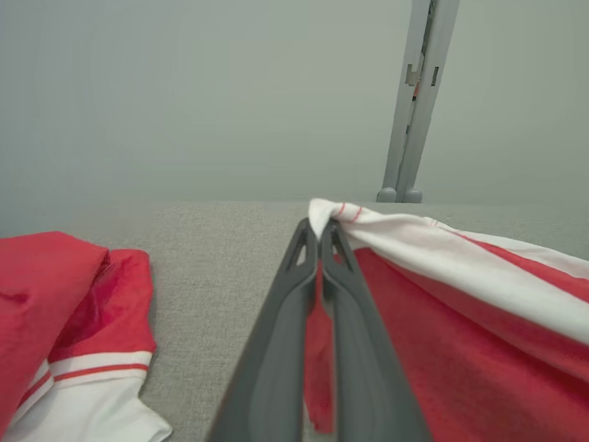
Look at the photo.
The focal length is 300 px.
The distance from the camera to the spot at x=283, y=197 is 67.5 cm.
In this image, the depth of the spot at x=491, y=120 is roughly 57.6 cm.
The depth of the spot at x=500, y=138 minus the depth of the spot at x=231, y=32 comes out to 9.8 cm.
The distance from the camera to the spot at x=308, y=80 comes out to 54.1 cm.
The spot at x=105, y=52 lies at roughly 51.2 cm from the camera.
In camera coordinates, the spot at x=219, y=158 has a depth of 62.3 cm.
